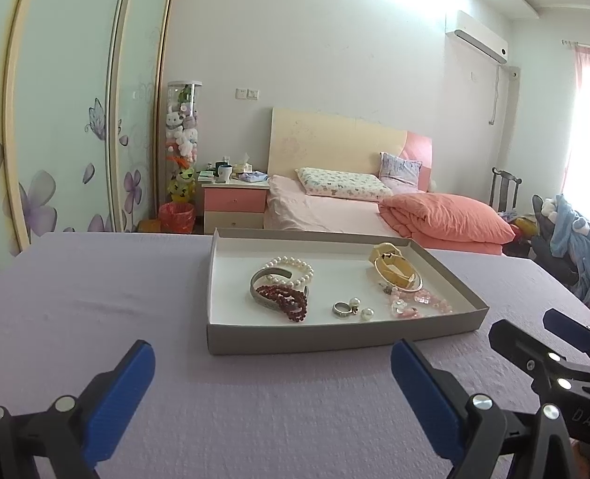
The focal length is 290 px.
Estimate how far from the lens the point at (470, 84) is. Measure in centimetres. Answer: Approx. 226.9 cm.
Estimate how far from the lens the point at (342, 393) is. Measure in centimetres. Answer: Approx. 20.9 cm.
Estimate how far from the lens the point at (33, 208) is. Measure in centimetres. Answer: Approx. 61.6 cm.
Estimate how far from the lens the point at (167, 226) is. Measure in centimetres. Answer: Approx. 179.5 cm.
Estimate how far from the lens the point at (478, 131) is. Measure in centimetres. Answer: Approx. 249.7 cm.
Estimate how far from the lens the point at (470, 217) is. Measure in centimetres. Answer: Approx. 131.5 cm.
